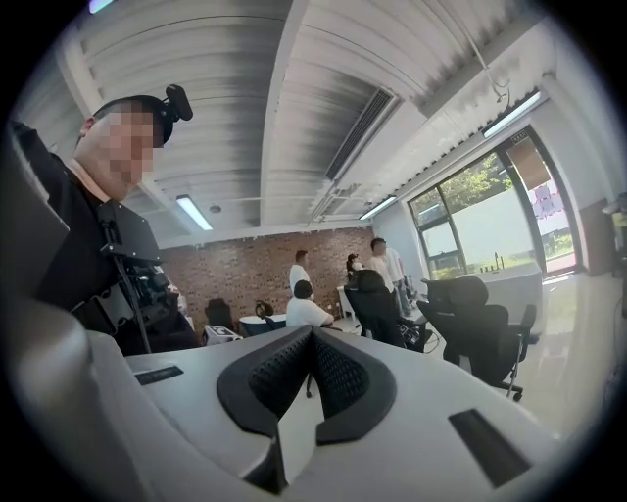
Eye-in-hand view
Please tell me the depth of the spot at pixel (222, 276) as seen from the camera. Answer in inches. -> 188.4 in.
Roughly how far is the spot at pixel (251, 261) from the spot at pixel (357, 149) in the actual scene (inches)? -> 187.0 in.
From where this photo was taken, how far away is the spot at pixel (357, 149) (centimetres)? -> 252.7 cm.
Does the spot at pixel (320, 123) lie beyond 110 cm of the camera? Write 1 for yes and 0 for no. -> 1
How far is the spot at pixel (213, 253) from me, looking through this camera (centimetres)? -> 487.3 cm.
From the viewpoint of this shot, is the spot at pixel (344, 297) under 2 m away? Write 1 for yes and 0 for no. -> 0
